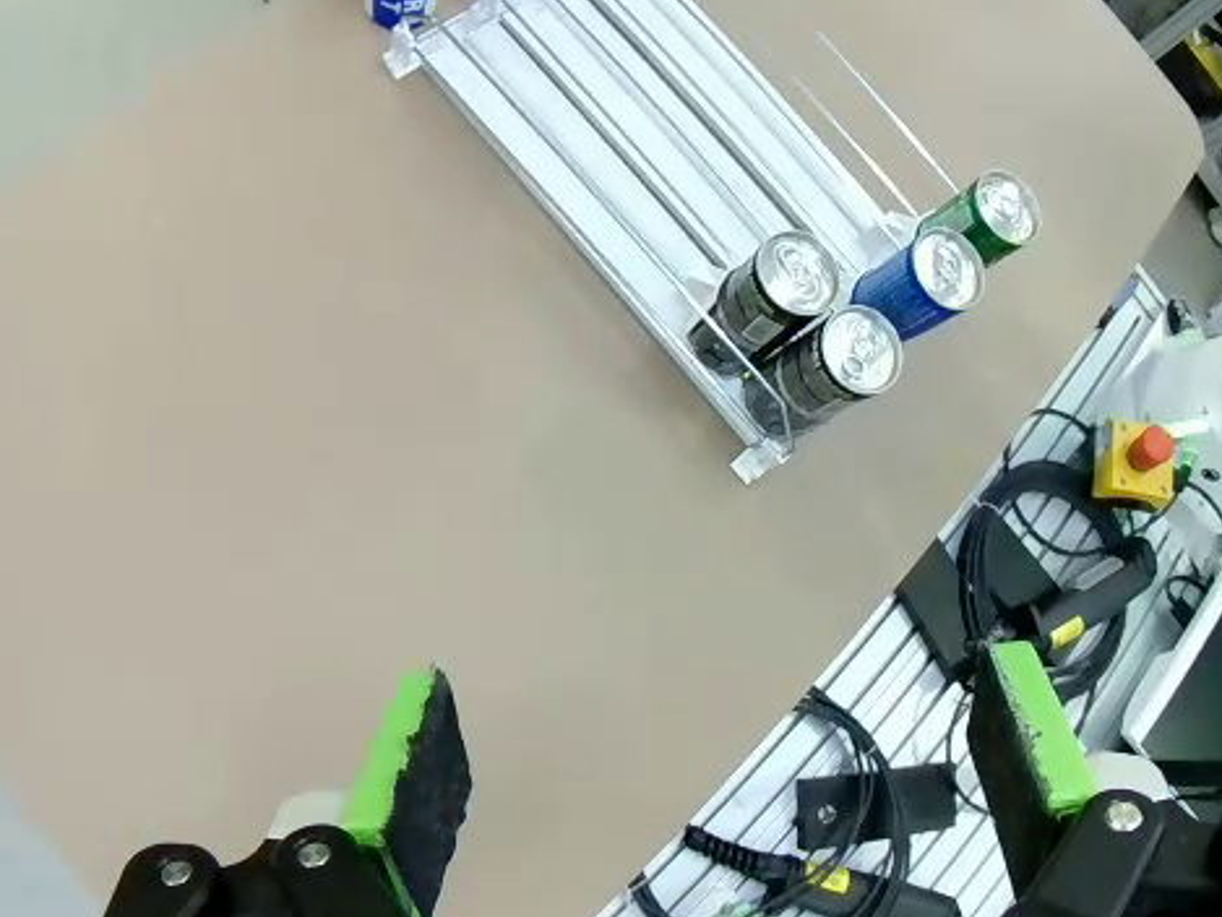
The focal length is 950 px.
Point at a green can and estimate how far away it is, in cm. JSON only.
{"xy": [996, 212], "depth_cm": 55.0}
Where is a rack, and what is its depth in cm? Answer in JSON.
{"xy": [626, 108], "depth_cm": 64.5}
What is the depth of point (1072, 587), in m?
0.81
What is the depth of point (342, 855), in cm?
9.7
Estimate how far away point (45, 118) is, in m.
1.35
